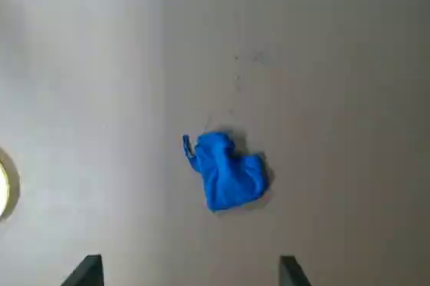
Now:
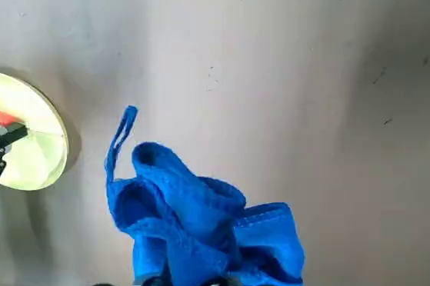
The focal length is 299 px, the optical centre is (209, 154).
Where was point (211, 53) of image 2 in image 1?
[104, 119]
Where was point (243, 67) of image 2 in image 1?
[124, 126]
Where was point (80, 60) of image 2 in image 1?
[21, 131]
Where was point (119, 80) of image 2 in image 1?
[46, 141]
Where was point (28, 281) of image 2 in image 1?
out of view
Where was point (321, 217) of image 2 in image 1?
[197, 230]
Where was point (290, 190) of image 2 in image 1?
[170, 210]
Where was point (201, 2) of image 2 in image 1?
[95, 91]
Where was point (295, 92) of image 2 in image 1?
[159, 138]
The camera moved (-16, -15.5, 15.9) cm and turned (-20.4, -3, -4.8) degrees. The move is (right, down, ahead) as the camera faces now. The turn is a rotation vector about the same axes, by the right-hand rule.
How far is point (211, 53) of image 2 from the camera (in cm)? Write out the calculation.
Same point in image 1: (104, 119)
Lens distortion: small
With the camera's turn undone = (104, 119) rotated by (20.4, 3, 4.8) degrees = (118, -6)
Parallax in x = 118 - 211 = -93 px
Pixels from centre = 118 - 209 = -91 px
Depth = (focal length * move right - pixels from centre * move ahead) / parallax = (299 * (-16) - (-91) * 15.9) / (-93) = (-4784 - (-1446.9)) / (-93) = -3337.1 / (-93) = 35.9 cm
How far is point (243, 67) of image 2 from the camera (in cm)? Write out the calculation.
Same point in image 1: (124, 126)
Lens distortion: small
With the camera's turn undone = (124, 126) rotated by (20.4, 3, 4.8) degrees = (140, 4)
Parallax in x = 140 - 243 = -103 px
Pixels from centre = 140 - 209 = -69 px
Depth = (focal length * move right - pixels from centre * move ahead) / parallax = (299 * (-16) - (-69) * 15.9) / (-103) = (-4784 - (-1097.1)) / (-103) = -3686.9 / (-103) = 35.8 cm
